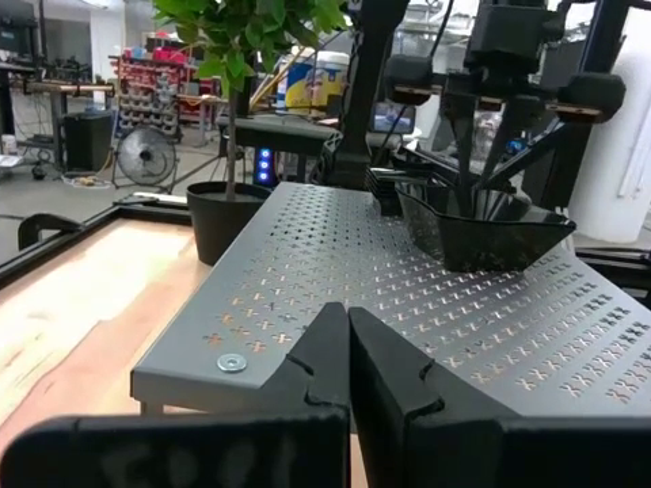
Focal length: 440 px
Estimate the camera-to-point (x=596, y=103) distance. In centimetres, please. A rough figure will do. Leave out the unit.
36

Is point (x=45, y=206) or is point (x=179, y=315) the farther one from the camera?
point (x=45, y=206)

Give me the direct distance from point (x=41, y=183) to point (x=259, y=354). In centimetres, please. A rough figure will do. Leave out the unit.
429

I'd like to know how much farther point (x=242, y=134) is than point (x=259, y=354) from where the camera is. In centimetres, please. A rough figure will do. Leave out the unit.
95

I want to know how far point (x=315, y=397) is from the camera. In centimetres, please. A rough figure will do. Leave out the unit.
6

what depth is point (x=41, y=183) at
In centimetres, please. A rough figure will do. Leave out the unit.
366

